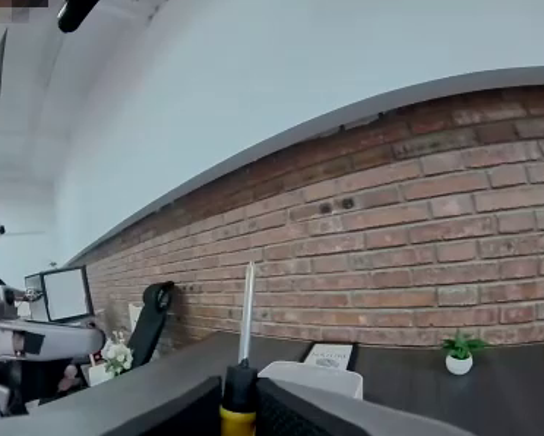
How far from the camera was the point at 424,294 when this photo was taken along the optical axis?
1.740 ft

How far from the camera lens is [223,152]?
2.470 feet

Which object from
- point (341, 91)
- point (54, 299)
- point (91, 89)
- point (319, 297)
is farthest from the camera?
point (91, 89)

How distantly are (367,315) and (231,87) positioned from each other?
0.86m

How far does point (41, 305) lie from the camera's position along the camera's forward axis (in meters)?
1.17

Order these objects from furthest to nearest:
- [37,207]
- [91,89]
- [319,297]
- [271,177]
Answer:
1. [37,207]
2. [91,89]
3. [271,177]
4. [319,297]

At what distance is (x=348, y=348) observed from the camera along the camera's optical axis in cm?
56.8

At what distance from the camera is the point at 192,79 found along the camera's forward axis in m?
0.87

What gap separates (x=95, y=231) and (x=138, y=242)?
0.56 m

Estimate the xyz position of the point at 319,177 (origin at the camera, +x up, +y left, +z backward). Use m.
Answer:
(0.127, -0.149, -0.714)

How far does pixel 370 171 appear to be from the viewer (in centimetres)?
63.6

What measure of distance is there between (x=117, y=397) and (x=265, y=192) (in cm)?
80.5

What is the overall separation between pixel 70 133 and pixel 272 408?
3.64m

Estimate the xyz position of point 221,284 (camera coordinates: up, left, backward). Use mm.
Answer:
(-284, 216, -905)

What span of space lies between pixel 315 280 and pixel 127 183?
114.8cm

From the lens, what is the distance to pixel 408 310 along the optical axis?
1.787ft

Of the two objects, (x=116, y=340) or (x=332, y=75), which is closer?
(x=332, y=75)

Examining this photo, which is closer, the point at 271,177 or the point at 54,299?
the point at 271,177

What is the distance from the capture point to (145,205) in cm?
102.7

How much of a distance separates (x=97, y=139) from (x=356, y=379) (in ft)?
7.37

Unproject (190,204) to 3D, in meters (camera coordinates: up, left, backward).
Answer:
(0.076, 0.384, -1.026)

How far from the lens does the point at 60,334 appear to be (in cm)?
11.6
